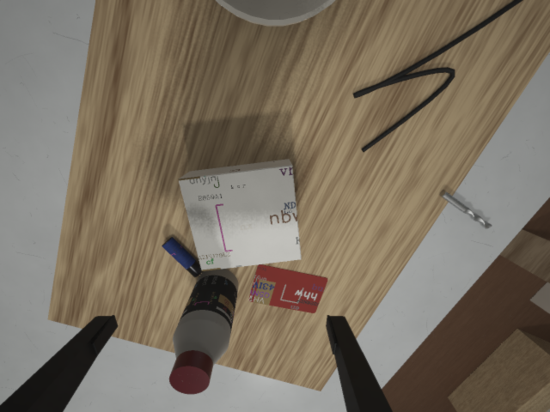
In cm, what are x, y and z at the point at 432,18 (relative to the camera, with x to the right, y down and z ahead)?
(13.4, -15.9, 20.7)

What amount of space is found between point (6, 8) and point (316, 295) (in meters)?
0.392

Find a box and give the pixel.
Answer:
[242, 214]

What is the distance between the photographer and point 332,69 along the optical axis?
0.714 feet

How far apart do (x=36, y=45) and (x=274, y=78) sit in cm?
20.2

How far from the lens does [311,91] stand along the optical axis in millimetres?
223

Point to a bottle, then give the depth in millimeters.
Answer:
(204, 330), 202 millimeters

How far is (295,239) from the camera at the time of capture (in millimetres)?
232

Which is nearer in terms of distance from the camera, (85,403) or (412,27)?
(412,27)

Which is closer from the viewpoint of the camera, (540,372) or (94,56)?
(94,56)

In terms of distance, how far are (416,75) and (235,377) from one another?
0.418m

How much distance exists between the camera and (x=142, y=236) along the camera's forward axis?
0.265 metres

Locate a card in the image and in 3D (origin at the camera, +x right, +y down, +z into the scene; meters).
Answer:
[287, 288], at (0.015, 0.100, 0.293)

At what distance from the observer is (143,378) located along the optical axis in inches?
13.23

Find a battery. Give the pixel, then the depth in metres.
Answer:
[182, 257], 0.260 metres

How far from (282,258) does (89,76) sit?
0.779ft

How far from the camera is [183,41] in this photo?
0.207 meters

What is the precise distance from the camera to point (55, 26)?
20.1cm

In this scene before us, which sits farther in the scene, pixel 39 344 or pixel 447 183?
pixel 39 344

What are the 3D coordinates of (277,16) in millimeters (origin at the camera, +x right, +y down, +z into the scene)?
(2, -144, 186)

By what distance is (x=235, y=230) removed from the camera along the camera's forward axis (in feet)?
0.745
